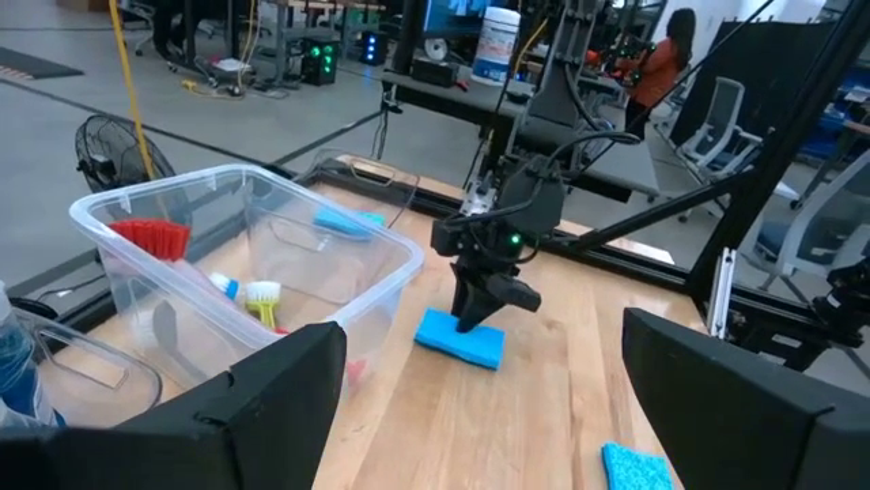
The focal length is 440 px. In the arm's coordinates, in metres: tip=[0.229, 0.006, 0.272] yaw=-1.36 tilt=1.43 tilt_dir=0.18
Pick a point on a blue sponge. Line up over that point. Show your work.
Blue sponge: at (476, 346)
Spot straight below the gripper: below the image
Offset right in the image ≈ 0.098 m
Offset up in the image ≈ 0.311 m
Image right, in the arm's axes = (cos(yaw), sin(yaw)) = (cos(-1.36), sin(-1.36)) = (0.209, -0.978)
Image up, in the arm's axes = (-sin(yaw), cos(yaw)) = (0.978, 0.209)
Move = offset right × image right + offset up × image up = 0.098 × (0.209, -0.978) + 0.311 × (0.978, 0.209) = (0.325, -0.031) m
New position = tip + move = (0.229, 0.006) + (0.325, -0.031) = (0.554, -0.025) m
Length of the move = √(0.325² + (-0.031)²) = 0.326 m
Already lined up (within 0.02 m)? 0.326 ≥ 0.02, so no
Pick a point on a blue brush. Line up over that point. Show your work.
Blue brush: at (331, 218)
Spot straight below the gripper: below the image
Offset right in the image ≈ -0.090 m
Offset up in the image ≈ 0.326 m
Image right, in the arm's axes = (cos(yaw), sin(yaw)) = (cos(-1.36), sin(-1.36)) = (0.209, -0.978)
Image up, in the arm's axes = (-sin(yaw), cos(yaw)) = (0.978, 0.209)
Move = offset right × image right + offset up × image up = -0.090 × (0.209, -0.978) + 0.326 × (0.978, 0.209) = (0.300, 0.156) m
New position = tip + move = (0.229, 0.006) + (0.300, 0.156) = (0.529, 0.162) m
Length of the move = √(0.300² + 0.156²) = 0.338 m
Already lined up (within 0.02 m)? 0.338 ≥ 0.02, so no
